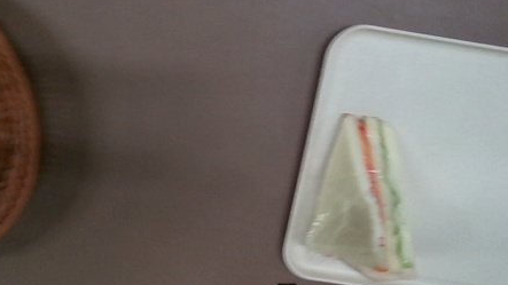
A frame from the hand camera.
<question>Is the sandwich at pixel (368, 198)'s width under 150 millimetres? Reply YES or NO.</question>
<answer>YES</answer>
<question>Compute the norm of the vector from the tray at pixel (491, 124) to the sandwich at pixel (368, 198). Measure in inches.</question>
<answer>5.3</answer>
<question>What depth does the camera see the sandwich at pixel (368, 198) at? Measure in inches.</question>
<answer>17.6</answer>
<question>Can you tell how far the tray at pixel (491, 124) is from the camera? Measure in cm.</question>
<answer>42.6</answer>
